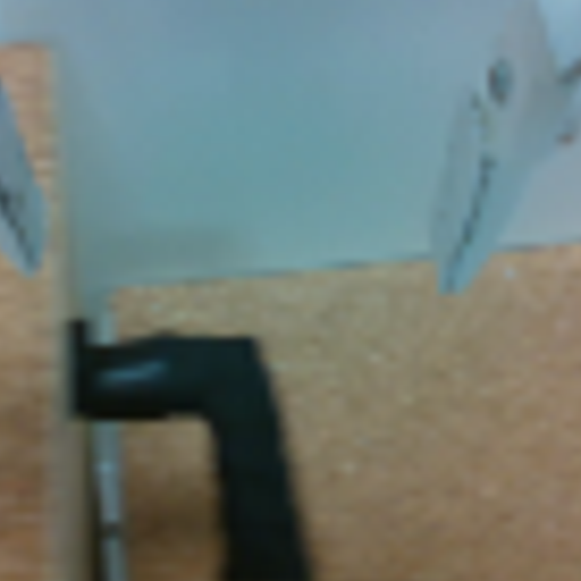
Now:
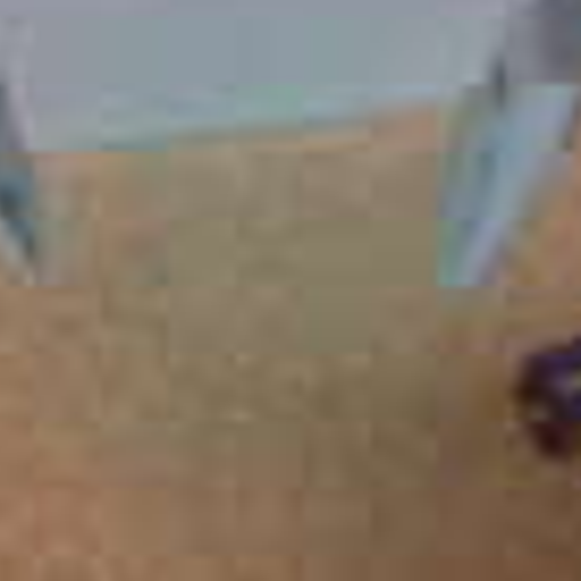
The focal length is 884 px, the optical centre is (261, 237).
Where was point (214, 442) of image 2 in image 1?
[567, 508]
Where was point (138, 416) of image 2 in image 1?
[497, 486]
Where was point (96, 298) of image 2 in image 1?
[427, 387]
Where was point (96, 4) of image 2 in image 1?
[442, 145]
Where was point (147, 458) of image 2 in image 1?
[516, 522]
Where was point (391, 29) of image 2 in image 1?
out of view
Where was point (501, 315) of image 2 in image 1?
out of view
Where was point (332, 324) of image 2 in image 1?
out of view
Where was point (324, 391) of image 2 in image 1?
out of view
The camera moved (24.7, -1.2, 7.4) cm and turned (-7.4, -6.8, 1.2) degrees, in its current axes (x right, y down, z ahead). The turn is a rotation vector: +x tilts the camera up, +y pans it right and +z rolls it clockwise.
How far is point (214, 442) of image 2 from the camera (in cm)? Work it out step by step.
Same point in image 1: (567, 508)
Lens distortion: small
With the camera's turn undone = (567, 508) rotated by (7.4, 6.8, -1.2) degrees = (683, 390)
Parallax in x = 683 − 214 = 469 px
Pixels from centre = 683 − 261 = 422 px
Depth = (focal length × move right − pixels from centre × move ahead) / parallax = (884 × 24.7 − 422 × 7.4) / 469 = (21834.8 − 3122.8) / 469 = 18712 / 469 = 39.9 cm
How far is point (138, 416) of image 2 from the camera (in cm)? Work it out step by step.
Same point in image 1: (497, 486)
Lens distortion: small
With the camera's turn undone = (497, 486) rotated by (7.4, 6.8, -1.2) degrees = (610, 368)
Parallax in x = 610 − 138 = 472 px
Pixels from centre = 610 − 261 = 349 px
Depth = (focal length × move right − pixels from centre × move ahead) / parallax = (884 × 24.7 − 349 × 7.4) / 472 = (21834.8 − 2582.6) / 472 = 19252.2 / 472 = 40.8 cm
